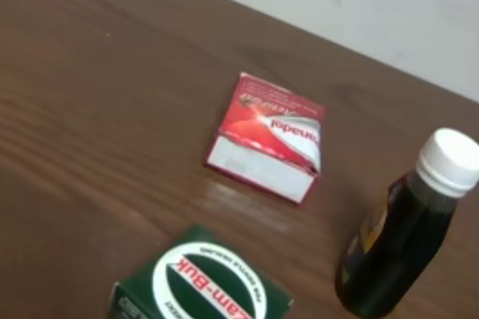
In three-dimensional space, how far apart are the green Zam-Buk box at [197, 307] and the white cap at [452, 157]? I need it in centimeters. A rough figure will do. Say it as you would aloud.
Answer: Fourteen centimetres
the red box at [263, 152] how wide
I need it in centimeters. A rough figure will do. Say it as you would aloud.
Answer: Seven centimetres
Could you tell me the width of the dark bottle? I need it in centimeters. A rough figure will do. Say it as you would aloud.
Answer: Three centimetres
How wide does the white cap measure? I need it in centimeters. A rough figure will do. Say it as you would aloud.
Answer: Three centimetres
